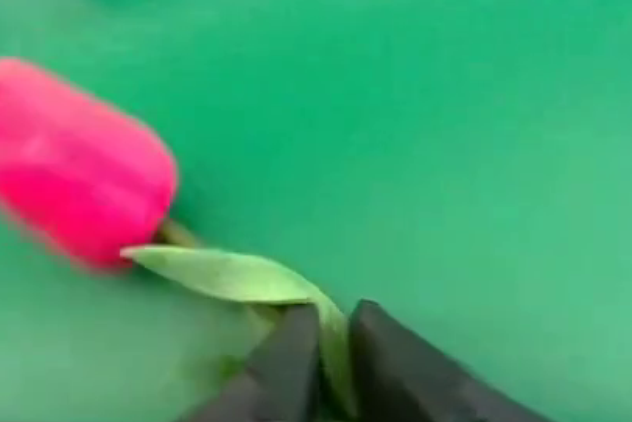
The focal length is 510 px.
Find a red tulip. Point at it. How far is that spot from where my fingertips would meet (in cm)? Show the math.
Where the fingertips would meet: pixel (320, 330), depth: about 11.0 cm
Red tulip: pixel (45, 150), depth: about 9.0 cm
Forward = object depth - fingertip depth = 9.0 - 11.0 = -2.0 cm
Right of the fingertips: about -5.1 cm
Down from the fingertips: about -3.6 cm
Straight-line distance = sqrt(forward^2 + right^2 + down^2) = sqrt((-2.0)^2 + (-5.1)^2 + (-3.6)^2) = 6.6 cm
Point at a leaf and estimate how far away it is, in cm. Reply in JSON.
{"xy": [243, 277], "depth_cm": 9.8}
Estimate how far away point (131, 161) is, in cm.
9.7
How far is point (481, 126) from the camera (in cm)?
10.5
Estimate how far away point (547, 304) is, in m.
0.094
